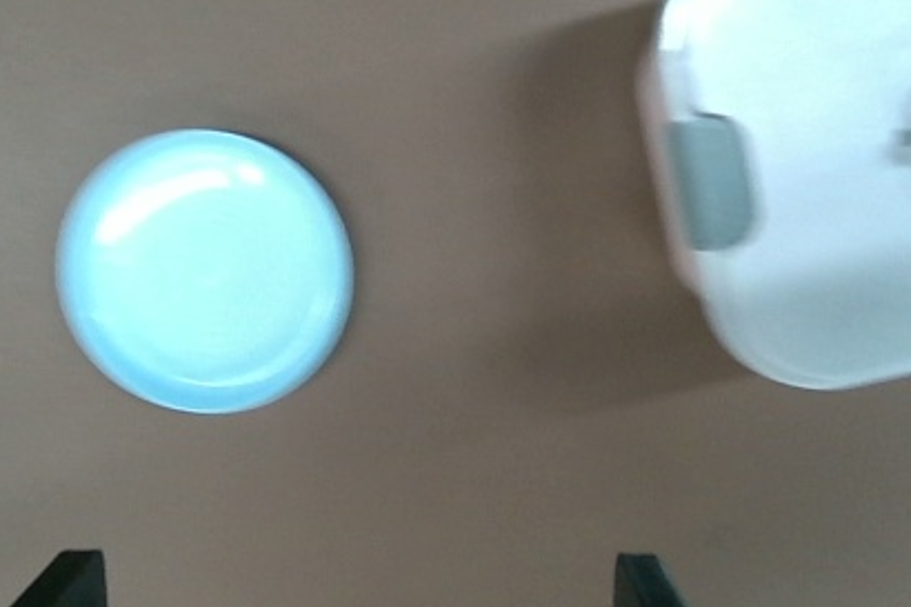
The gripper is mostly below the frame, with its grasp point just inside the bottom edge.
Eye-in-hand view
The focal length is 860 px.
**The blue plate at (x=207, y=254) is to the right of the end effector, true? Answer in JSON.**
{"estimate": false}

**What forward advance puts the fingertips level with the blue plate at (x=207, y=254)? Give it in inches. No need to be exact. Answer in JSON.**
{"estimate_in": 16}

